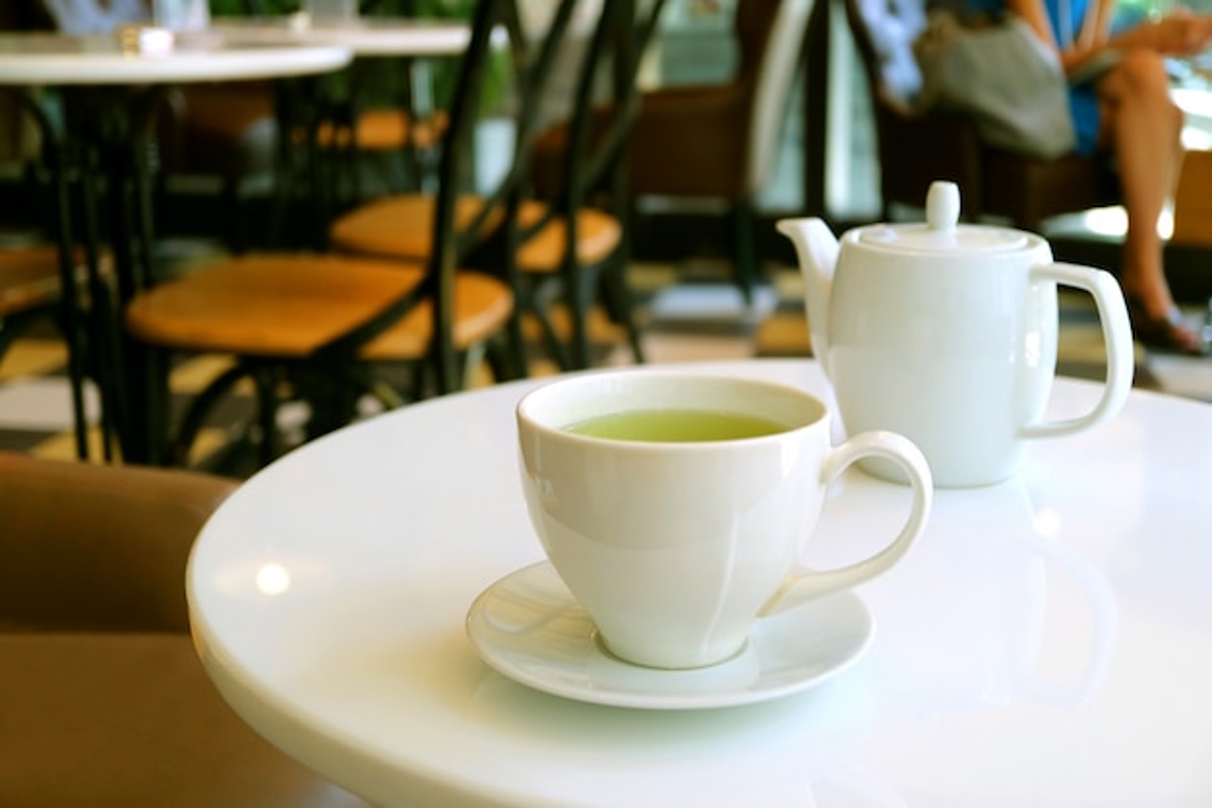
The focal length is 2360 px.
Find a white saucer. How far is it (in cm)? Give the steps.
Position in the image: (591, 675)
Opposite edges: (471, 640), (854, 659)
Size in pixels = sqrt((854 - 471)^2 + (659 - 640)^2) = 383 px
Actual size: about 14.0 cm
Depth = focal length * actual size / size in pixels = 2360 * 14.0 / 383 = 86.3 cm
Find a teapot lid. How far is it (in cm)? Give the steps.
Position in the image: (943, 229)
Opposite edges: (862, 229), (1025, 233)
Size in pixels = sqrt((1025 - 862)^2 + (233 - 229)^2) = 163 px
Actual size: about 7.3 cm
Depth = focal length * actual size / size in pixels = 2360 * 7.3 / 163 = 105.7 cm
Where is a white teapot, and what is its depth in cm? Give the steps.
Position in the image: (951, 334)
Opposite edges: (777, 225), (1118, 411)
Size in pixels = sqrt((1118 - 777)^2 + (411 - 225)^2) = 388 px
Actual size: about 17.0 cm
Depth = focal length * actual size / size in pixels = 2360 * 17.0 / 388 = 103.4 cm
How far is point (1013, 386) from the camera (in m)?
1.032
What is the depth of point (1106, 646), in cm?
88.0
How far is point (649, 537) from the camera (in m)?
0.835
